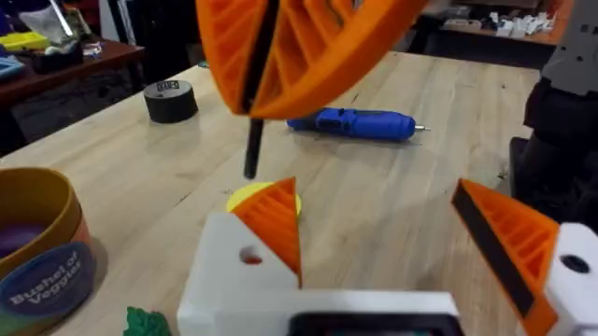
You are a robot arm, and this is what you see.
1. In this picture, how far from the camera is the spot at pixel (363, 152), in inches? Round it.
21 in
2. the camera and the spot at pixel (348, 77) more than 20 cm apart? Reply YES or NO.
NO
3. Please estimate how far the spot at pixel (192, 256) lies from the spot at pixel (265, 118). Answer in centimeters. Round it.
28 cm
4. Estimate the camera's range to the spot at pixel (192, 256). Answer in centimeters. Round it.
37 cm
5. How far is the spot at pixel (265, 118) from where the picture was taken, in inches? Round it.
5 in
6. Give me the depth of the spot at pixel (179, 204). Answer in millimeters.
433 mm
